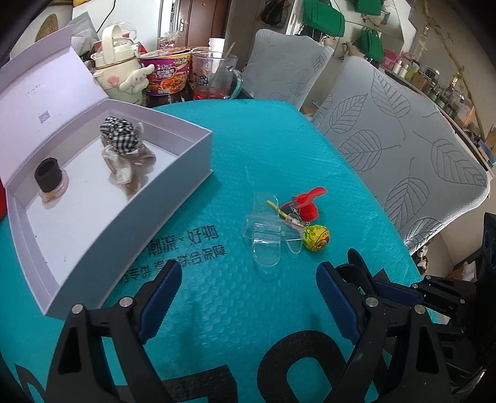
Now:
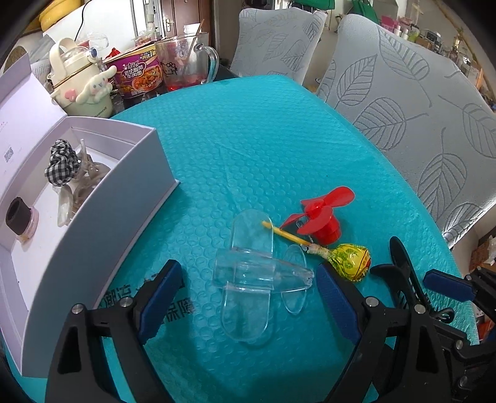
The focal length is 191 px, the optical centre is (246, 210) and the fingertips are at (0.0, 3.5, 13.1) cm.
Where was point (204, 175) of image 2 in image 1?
[230, 169]
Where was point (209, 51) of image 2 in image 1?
[237, 74]
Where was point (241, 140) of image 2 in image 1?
[255, 149]
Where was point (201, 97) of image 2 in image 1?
[227, 111]
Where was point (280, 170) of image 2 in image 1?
[282, 173]
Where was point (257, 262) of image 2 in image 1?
[269, 224]
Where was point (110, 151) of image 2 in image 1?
[152, 137]
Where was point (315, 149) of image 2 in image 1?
[306, 163]
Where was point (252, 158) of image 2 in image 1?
[264, 162]
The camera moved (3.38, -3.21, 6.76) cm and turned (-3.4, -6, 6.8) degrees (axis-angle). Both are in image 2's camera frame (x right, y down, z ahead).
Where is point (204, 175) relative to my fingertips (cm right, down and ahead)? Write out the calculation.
In image 1: (230, 169)
Lens distortion: small
Corrected for the turn = (230, 169) rotated by (3.4, 6, -6.8) degrees = (244, 158)
Shift in x = 244 - 204 = 40 px
Pixels from centre = 244 - 246 = -2 px
Depth = (focal length * move right - pixels from centre * move ahead) / shift = (191 * 3.38 - (-2) * 6.76) / 40 = (645.58 - (-13.52)) / 40 = 659.1 / 40 = 16.5 cm
Right of the camera: about -3.8 cm
Down from the camera: about -3.0 cm
From the fingertips = (right, down, depth) - fingertips = (-3.8, -3.0, 16.5) - (0.0, 3.5, 13.1) = (-3.8, -6.5, 3.4) cm
Would closing now pinch that exact spot? no
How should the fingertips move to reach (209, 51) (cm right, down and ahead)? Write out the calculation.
In image 1: (237, 74)
Lens distortion: too large to triangulate
Depth by eye: about 19.0 cm
Right of the camera: about -5.1 cm
Down from the camera: about -21.6 cm
From the fingertips = (right, down, depth) - fingertips = (-5.1, -21.6, 19.0) - (0.0, 3.5, 13.1) = (-5.1, -25.1, 5.9) cm
Would closing now pinch that exact spot? no
